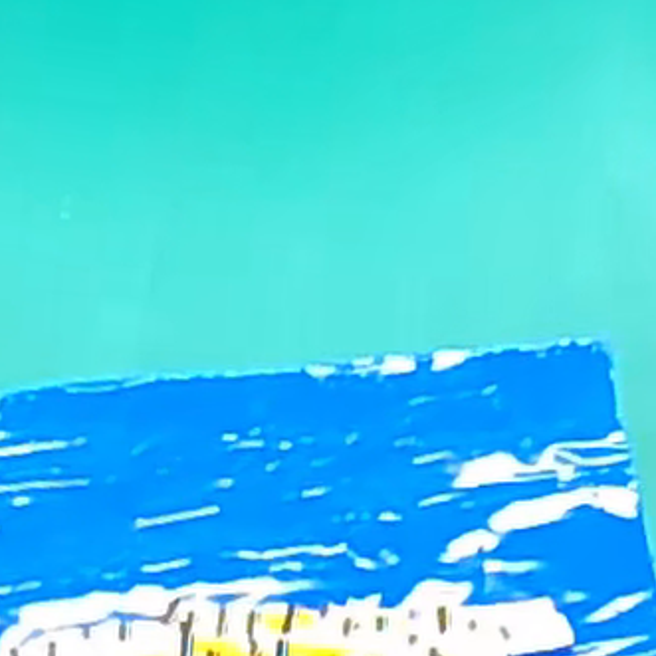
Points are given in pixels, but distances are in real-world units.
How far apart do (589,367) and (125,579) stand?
5.99 inches

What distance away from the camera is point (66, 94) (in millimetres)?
540

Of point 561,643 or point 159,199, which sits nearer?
point 561,643

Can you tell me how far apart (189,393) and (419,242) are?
0.10 m

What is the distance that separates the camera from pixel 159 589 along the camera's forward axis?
15.43 inches

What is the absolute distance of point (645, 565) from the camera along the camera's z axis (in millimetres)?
388

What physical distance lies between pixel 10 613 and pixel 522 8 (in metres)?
0.31

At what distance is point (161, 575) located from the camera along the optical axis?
1.296 feet

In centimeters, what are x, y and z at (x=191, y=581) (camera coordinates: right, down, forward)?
(-3.7, 7.0, 39.3)

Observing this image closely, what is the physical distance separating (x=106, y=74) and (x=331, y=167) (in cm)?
10.3

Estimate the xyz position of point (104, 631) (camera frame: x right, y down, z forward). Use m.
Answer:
(-0.060, 0.081, 0.384)

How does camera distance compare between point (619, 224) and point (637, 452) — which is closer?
point (637, 452)

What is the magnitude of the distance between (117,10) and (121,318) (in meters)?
0.17

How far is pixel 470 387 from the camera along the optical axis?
1.420 ft

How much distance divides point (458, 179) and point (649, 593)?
0.579 ft

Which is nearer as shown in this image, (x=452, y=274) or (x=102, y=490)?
(x=102, y=490)

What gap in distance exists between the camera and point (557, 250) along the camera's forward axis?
0.47 meters

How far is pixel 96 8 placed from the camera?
0.57 metres

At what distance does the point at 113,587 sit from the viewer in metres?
0.39

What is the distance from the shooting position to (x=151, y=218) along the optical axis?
19.31 inches

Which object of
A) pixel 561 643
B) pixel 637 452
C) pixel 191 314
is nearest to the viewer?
pixel 561 643

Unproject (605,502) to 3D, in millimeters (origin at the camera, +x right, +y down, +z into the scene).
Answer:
(79, 50, 401)

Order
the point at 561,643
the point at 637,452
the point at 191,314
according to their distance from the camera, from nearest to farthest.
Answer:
the point at 561,643
the point at 637,452
the point at 191,314
